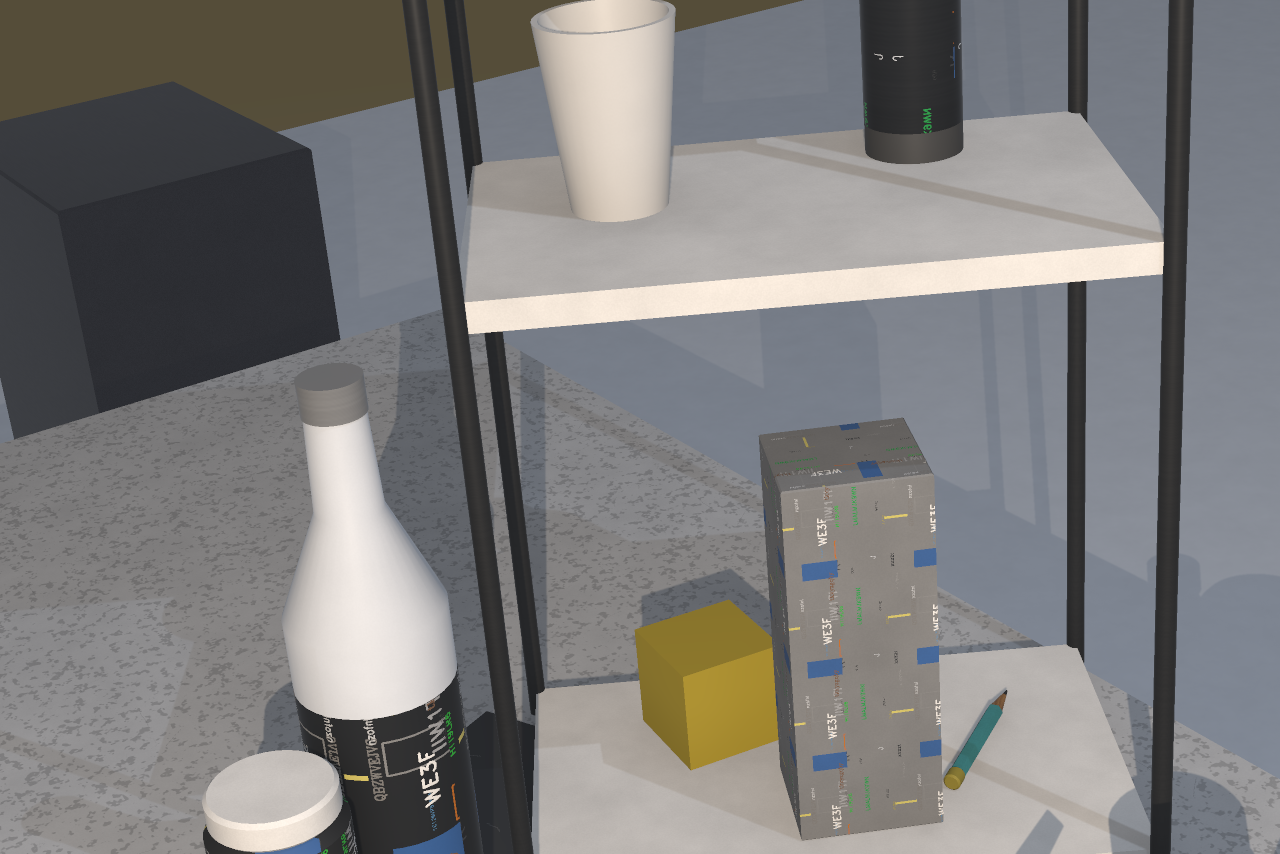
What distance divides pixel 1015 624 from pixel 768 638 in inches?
76.73

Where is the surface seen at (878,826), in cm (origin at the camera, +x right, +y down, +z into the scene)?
(12.0, 20.0, 107.1)

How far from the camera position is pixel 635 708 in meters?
1.195

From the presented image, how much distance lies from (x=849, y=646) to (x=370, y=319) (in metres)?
3.356

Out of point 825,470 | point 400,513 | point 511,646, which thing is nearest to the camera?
point 825,470

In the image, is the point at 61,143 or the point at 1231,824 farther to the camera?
the point at 61,143

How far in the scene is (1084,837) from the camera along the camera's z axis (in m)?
1.054

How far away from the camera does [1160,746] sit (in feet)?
3.318

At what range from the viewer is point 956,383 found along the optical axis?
149.11 inches

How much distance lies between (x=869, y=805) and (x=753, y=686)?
0.101 meters

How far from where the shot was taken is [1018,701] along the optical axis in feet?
3.836

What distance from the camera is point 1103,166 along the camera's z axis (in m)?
1.004

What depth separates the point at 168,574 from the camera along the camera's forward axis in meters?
1.422

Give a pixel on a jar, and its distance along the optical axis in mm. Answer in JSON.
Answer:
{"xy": [278, 807], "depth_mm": 928}

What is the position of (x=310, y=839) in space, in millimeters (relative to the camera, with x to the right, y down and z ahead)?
(-144, 180, 931)

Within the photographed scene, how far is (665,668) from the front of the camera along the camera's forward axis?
1130 mm

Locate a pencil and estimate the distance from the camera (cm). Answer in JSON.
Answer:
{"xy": [974, 744], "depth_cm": 112.0}

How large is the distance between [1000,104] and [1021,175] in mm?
4383

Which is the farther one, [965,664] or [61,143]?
[61,143]
